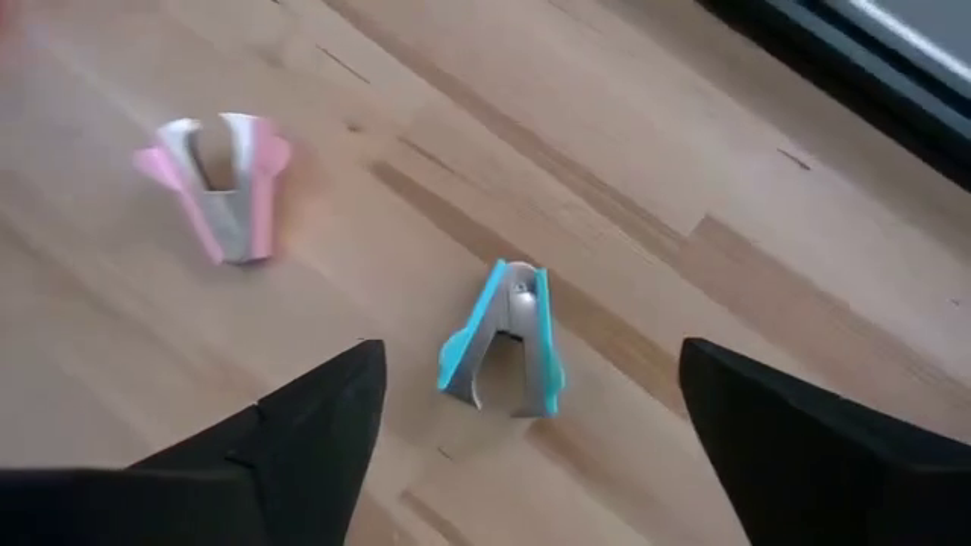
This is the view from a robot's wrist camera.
left-right and up-down from the gripper's centerline to the pink staple remover at (234, 220) ... Left by 11.2 centimetres, up by 0.8 centimetres.
the turquoise staple remover at (524, 311) z-depth ... 18.1 centimetres.
the pink staple remover at (234, 220) along-axis distance ahead of gripper ... 9.0 centimetres.
